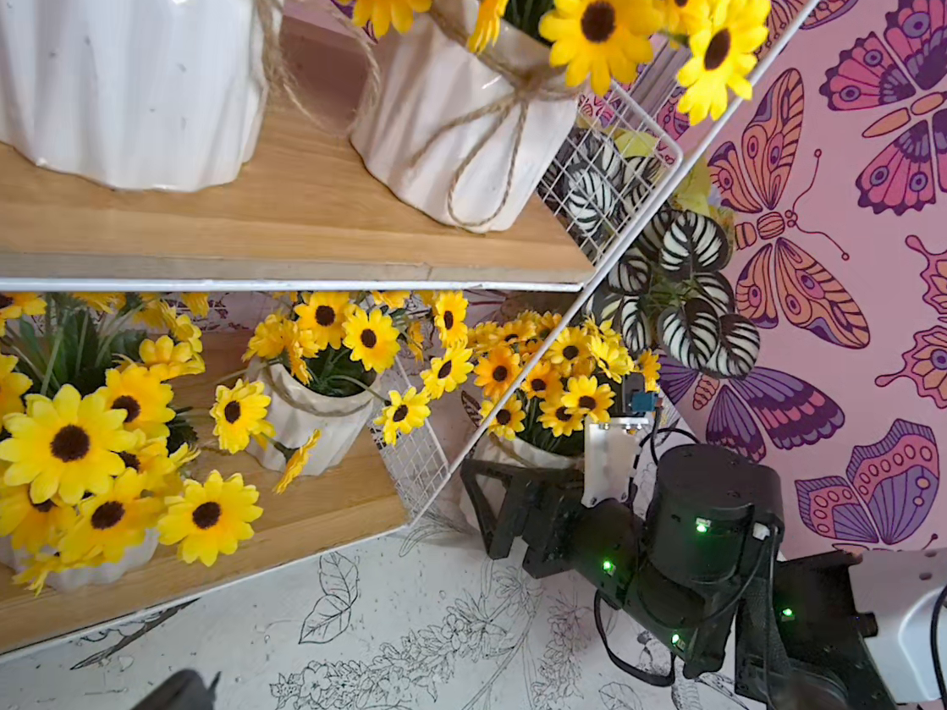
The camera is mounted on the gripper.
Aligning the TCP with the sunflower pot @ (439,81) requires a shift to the left.
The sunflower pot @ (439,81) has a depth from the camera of twenty-one centimetres.
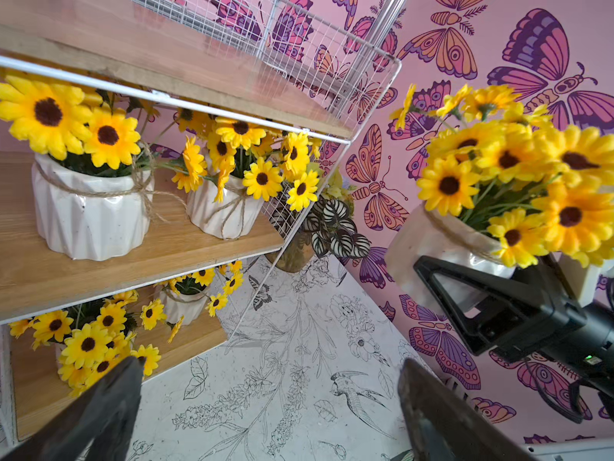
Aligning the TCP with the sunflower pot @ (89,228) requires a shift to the left.
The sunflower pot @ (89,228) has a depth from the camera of twenty centimetres.
